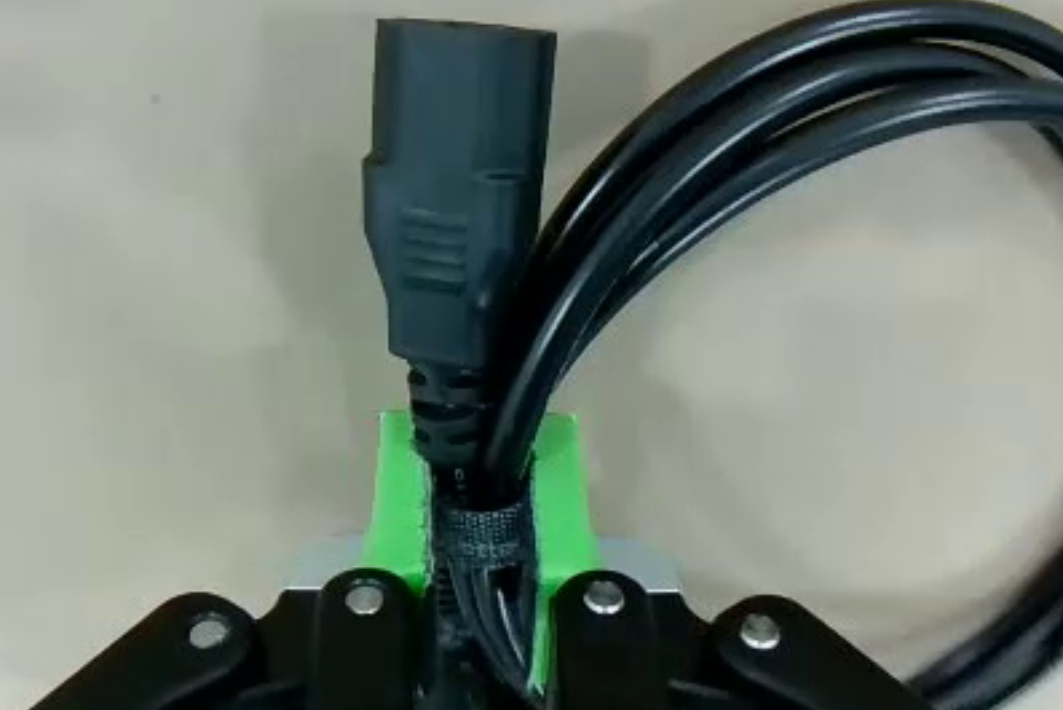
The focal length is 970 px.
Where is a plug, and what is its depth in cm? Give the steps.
Location: (461, 191)
Opposite edges: (366, 234), (531, 251)
Size in pixels = sqrt((531 - 366)**2 + (251 - 234)**2) = 166 px
True size ~ 2.1 cm
Distance = focal length * true size / size in pixels = 970 * 2.1 / 166 = 12.3 cm
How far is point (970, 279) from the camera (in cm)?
15.4
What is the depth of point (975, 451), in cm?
16.7
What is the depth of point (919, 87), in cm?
12.2
